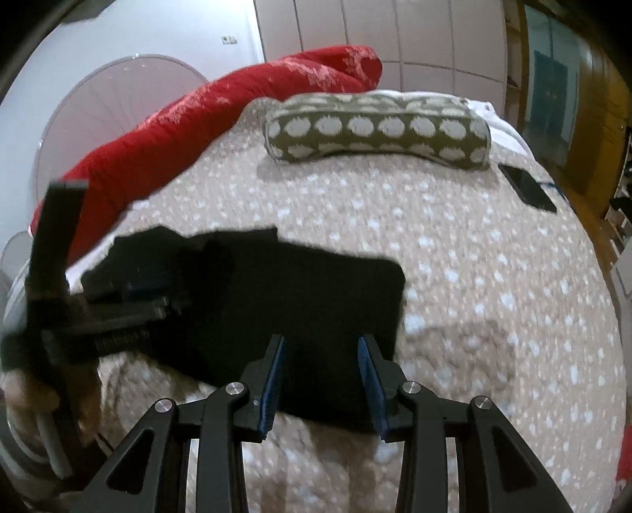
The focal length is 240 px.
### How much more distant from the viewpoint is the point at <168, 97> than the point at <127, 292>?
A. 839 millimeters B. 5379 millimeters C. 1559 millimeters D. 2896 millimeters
A

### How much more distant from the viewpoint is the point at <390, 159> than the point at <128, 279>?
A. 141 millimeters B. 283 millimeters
A

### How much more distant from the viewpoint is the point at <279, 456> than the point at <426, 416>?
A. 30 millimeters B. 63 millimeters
B

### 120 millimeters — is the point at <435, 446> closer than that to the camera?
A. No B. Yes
B

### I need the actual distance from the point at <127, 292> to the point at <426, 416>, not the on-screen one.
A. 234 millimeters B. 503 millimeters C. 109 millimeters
A

